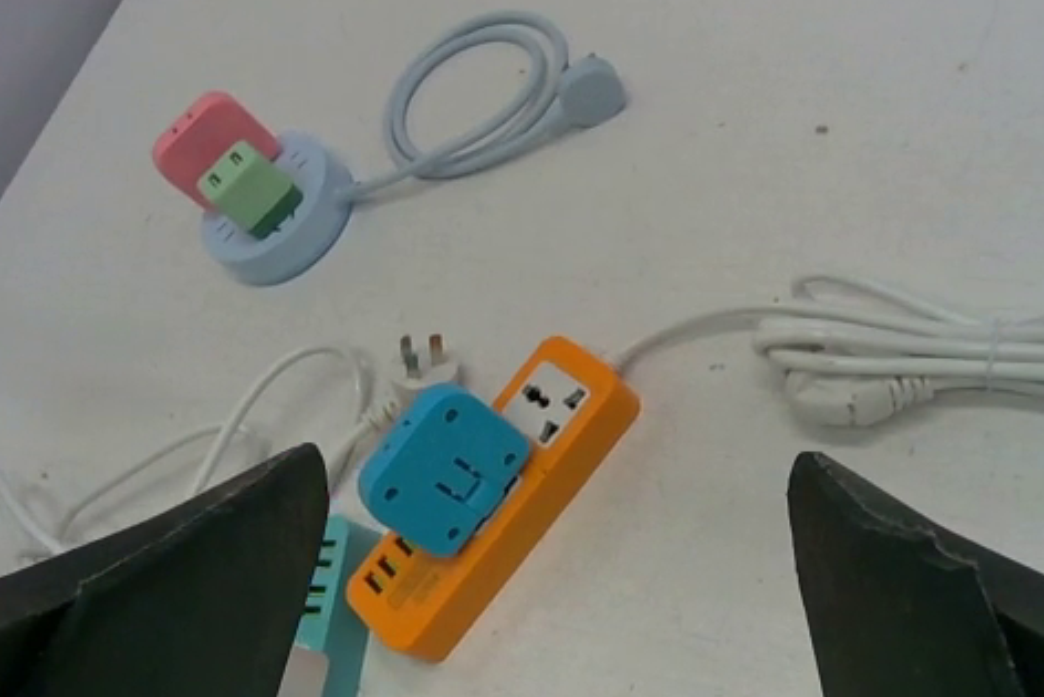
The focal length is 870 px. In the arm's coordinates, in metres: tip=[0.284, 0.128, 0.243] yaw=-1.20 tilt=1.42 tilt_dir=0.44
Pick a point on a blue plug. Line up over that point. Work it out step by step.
Blue plug: at (441, 470)
Going straight down, the gripper lands at: (810, 694)
Error right in the picture: about -0.129 m
Error up in the picture: about 0.085 m
Picture right, in the arm's axes = (cos(yaw), sin(yaw)) = (cos(-1.20), sin(-1.20)) = (0.362, -0.932)
Picture up, in the arm's axes = (-sin(yaw), cos(yaw)) = (0.932, 0.362)
Move = error right * picture right + error up * picture up = -0.129 * (0.362, -0.932) + 0.085 * (0.932, 0.362) = (0.033, 0.151) m
New position = tip + move = (0.284, 0.128) + (0.033, 0.151) = (0.317, 0.279) m
Length of the move = sqrt(0.033^2 + 0.151^2) = 0.155 m
Lined up already (within 0.02 m)? 0.155 >= 0.02, so no
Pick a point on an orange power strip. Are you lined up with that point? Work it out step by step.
Orange power strip: at (547, 496)
Going straight down, the gripper lands at: (810, 694)
Error right in the picture: about -0.103 m
Error up in the picture: about 0.087 m
Picture right, in the arm's axes = (cos(yaw), sin(yaw)) = (cos(-1.20), sin(-1.20)) = (0.362, -0.932)
Picture up, in the arm's axes = (-sin(yaw), cos(yaw)) = (0.932, 0.362)
Move = error right * picture right + error up * picture up = -0.103 * (0.362, -0.932) + 0.087 * (0.932, 0.362) = (0.044, 0.127) m
New position = tip + move = (0.284, 0.128) + (0.044, 0.127) = (0.328, 0.255) m
Length of the move = sqrt(0.044^2 + 0.127^2) = 0.134 m
Lined up (within 0.02 m)? 0.134 >= 0.02, so no
